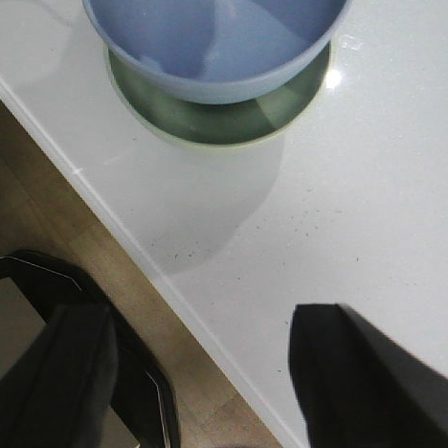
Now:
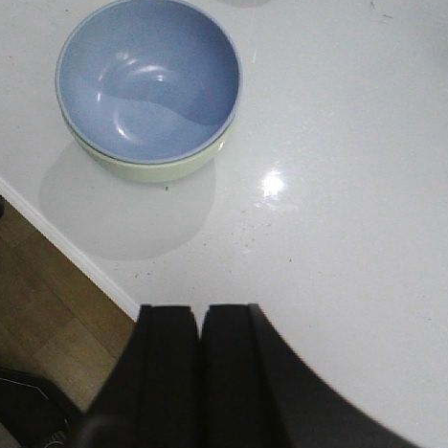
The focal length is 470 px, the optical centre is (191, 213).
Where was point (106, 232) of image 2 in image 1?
[148, 199]
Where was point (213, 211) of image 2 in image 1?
[274, 186]
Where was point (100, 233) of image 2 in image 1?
[141, 200]
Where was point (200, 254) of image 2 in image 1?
[253, 238]
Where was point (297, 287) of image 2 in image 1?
[360, 292]
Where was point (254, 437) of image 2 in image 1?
on the gripper
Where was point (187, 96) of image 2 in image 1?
[261, 35]
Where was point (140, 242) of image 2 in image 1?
[185, 217]
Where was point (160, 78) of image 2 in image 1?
[230, 7]
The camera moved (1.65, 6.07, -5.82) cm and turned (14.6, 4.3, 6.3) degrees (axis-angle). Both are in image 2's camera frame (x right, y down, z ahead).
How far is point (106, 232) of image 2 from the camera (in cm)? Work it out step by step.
Same point in image 1: (148, 199)
Lens distortion: small
Without the rotation = (148, 199) rotated by (-14.6, -4.3, -6.3) degrees = (116, 328)
Parallax in y = 328 − 232 = 96 px
Pixels from centre = 328 − 213 = 115 px
Depth = (focal length × move down − pixels from centre × move ahead) / parallax = (470 × 6.07 − 115 × (-5.82)) / 96 = (2852.9 − (-669.3)) / 96 = 3522.2 / 96 = 36.7 cm
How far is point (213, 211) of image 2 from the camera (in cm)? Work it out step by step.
Same point in image 1: (274, 186)
Lens distortion: small
Without the rotation = (274, 186) rotated by (-14.6, -4.3, -6.3) degrees = (242, 299)
Parallax in y = 299 − 211 = 88 px
Pixels from centre = 299 − 213 = 86 px
Depth = (focal length × move down − pixels from centre × move ahead) / parallax = (470 × 6.07 − 86 × (-5.82)) / 88 = (2852.9 − (-500.52)) / 88 = 3353.42 / 88 = 38.1 cm
